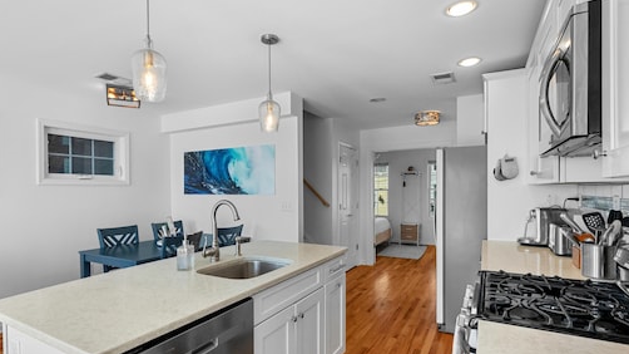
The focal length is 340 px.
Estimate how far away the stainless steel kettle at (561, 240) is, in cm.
213.3
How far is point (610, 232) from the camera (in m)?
1.48
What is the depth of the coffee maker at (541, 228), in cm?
245.7
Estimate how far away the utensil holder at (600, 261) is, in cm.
151.1
